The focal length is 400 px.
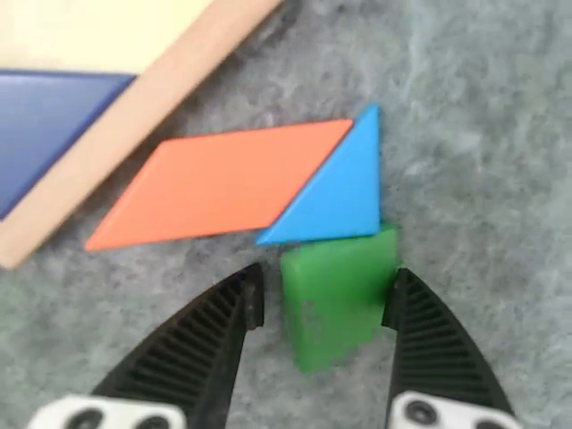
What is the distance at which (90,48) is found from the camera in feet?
0.31

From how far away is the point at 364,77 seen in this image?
0.345ft

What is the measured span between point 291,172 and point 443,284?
0.07 m

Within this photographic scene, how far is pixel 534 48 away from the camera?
0.11 meters

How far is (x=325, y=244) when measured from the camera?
0.11 metres

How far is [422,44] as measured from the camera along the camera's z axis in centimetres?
10.4

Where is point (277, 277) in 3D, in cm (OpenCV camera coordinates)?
(-0.5, 1.9, 12.3)

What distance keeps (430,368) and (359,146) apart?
0.06 meters

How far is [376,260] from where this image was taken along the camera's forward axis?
4.58 inches

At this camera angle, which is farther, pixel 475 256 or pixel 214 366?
pixel 475 256

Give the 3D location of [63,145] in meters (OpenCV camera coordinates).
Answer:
(-0.054, -0.016, 0.094)

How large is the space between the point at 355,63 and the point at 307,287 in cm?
6.1

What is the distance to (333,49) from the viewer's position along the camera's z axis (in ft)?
0.34

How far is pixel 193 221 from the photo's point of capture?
0.10 m

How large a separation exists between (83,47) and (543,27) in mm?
117

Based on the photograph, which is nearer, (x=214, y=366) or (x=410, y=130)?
(x=214, y=366)

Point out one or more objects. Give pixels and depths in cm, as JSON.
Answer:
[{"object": "orange parallelogram", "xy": [219, 196], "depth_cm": 10.3}, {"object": "light blue triangle", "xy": [339, 192], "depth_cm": 10.7}]
